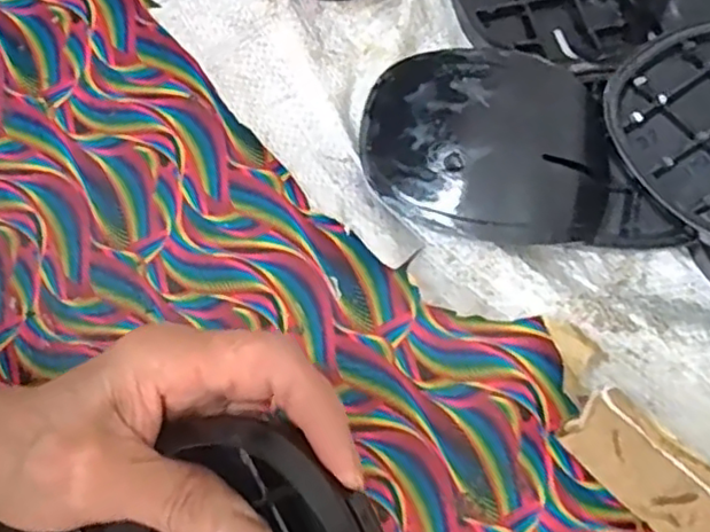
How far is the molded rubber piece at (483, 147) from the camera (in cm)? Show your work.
Opposite edges: (358, 143), (608, 143)
Physical size ≈ 12.2 cm
Apparent size = 608 − 358 = 250 px
Focal length ≈ 700 px
Depth = focal length × physical size ÷ apparent size = 700 × 12.2 ÷ 250 = 34.2 cm
